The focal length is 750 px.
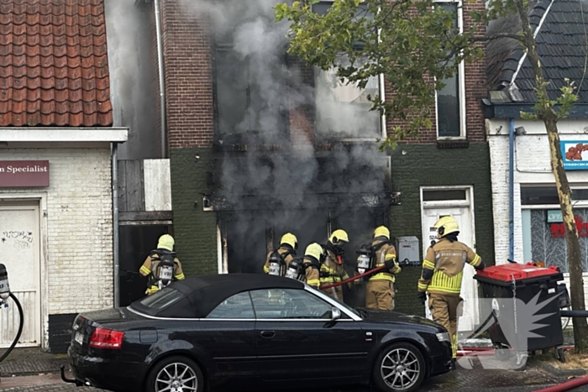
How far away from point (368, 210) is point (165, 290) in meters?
5.24

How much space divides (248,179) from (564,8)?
7.17 m

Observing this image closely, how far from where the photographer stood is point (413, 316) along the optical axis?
8.95 m

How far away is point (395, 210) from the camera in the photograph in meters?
13.0

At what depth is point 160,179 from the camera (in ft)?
40.3

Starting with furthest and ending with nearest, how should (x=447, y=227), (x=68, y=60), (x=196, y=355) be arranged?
1. (x=68, y=60)
2. (x=447, y=227)
3. (x=196, y=355)

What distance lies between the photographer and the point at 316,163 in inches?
499

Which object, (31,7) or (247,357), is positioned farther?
(31,7)

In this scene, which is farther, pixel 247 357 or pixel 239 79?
pixel 239 79

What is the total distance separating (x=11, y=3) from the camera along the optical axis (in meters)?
12.8

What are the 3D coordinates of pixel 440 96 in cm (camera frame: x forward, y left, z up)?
(1357, -264, 178)

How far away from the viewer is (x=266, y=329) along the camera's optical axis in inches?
314

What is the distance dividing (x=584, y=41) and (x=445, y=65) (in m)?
4.87

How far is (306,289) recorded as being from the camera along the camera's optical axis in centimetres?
837

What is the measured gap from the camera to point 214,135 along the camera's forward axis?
41.1 feet

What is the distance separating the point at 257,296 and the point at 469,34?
4.87 meters

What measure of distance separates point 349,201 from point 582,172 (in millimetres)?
4267

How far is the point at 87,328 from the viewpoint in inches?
304

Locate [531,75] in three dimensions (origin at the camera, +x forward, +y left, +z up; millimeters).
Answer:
(13789, -4341, 2197)

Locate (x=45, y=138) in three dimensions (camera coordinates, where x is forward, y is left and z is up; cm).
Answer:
(1101, 362, 85)

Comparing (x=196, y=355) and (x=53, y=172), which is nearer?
(x=196, y=355)

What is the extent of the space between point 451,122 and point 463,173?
3.21ft

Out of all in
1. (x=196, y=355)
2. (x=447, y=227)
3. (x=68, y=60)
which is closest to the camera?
(x=196, y=355)
